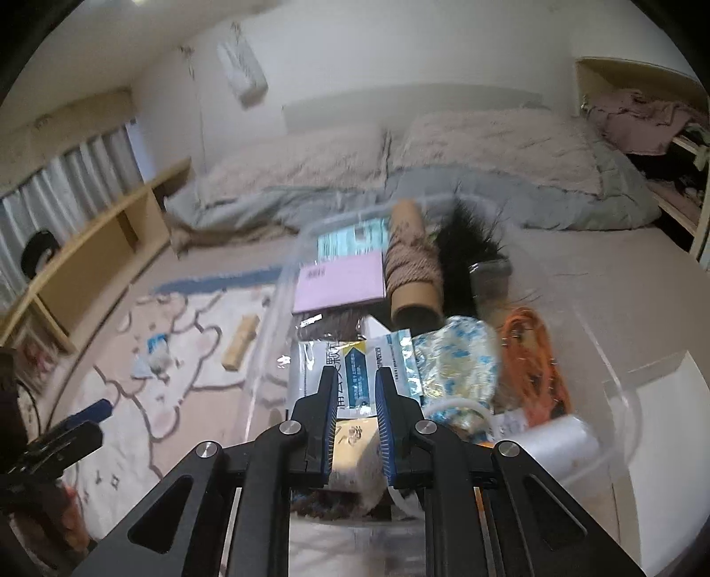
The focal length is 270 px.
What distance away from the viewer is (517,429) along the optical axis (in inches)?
5.85

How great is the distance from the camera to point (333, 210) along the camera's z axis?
744 mm

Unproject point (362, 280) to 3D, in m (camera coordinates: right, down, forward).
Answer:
(0.005, -0.024, 0.260)

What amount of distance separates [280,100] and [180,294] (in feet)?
2.97

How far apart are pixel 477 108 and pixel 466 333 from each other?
1.14 m

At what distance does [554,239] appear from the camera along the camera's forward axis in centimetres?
56.7

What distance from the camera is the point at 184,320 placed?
22.87 inches

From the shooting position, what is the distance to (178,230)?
2.793 feet

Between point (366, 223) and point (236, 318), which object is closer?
point (366, 223)

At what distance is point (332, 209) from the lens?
0.74 metres

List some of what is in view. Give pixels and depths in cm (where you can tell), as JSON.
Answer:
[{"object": "orange cord", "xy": [533, 355]}, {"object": "black feathery brush", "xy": [466, 240], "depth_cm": 27.3}, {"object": "rope-wound cardboard tube", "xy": [413, 275]}, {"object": "pink card", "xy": [342, 284], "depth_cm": 26.7}, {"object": "wooden shelf", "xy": [102, 249]}]

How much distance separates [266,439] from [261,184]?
2.844 feet

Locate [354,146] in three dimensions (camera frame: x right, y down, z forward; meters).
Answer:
(-0.011, -0.480, 0.727)

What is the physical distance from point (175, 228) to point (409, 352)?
1054 mm

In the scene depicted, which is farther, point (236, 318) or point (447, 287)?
point (236, 318)

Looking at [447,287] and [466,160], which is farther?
[466,160]

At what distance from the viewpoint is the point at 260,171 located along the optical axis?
0.79 m

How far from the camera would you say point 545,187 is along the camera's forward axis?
613 mm
